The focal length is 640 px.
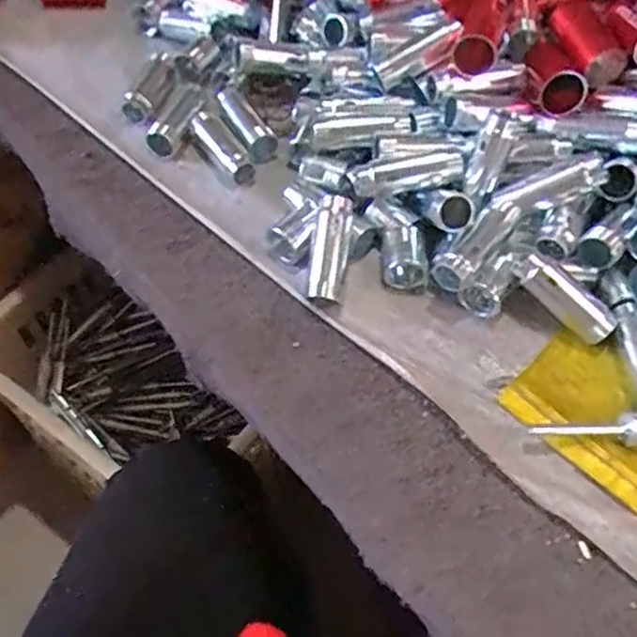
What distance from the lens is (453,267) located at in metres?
0.40

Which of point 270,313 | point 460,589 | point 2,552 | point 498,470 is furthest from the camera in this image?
point 2,552

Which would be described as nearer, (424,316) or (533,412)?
(533,412)

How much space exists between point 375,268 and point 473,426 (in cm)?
13.2

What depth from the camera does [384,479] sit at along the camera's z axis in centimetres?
35.4

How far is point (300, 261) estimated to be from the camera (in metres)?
0.43

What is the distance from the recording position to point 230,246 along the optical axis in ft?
1.49

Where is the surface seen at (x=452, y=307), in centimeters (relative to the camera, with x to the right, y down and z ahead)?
(8.9, -0.7, 42.5)

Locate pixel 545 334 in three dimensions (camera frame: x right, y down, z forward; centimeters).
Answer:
(14.8, 1.1, 41.8)

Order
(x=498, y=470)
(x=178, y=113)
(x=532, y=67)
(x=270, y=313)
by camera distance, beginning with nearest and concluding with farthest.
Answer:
1. (x=498, y=470)
2. (x=270, y=313)
3. (x=532, y=67)
4. (x=178, y=113)

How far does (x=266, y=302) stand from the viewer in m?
0.42

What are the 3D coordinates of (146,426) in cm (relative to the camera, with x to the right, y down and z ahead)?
(-22.1, 13.8, 82.2)

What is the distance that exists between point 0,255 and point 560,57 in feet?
1.95

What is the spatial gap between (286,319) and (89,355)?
0.52 meters

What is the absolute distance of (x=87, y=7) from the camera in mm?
698

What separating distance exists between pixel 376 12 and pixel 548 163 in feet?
0.63

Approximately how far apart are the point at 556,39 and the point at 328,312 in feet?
0.87

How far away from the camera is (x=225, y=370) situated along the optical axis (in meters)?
0.40

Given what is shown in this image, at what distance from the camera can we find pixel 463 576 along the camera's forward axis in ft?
1.06

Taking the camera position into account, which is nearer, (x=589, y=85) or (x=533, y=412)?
(x=533, y=412)

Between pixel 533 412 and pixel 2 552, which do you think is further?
pixel 2 552

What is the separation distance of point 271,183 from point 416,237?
125 millimetres

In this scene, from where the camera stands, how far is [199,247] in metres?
0.45
